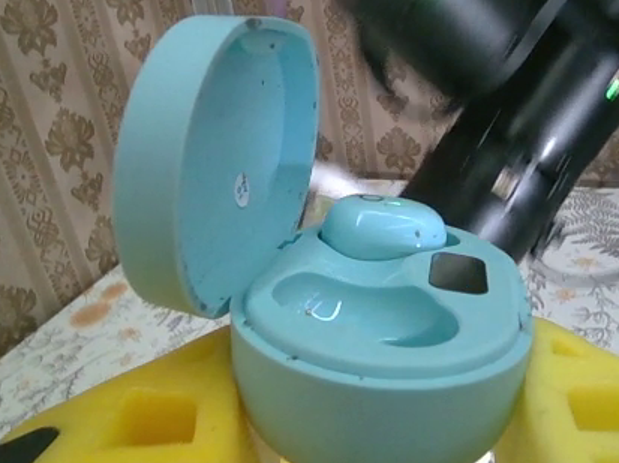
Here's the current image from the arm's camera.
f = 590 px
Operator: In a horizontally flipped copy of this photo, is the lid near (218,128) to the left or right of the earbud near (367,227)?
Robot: right
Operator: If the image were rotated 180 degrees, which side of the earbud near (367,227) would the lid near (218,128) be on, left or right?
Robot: right
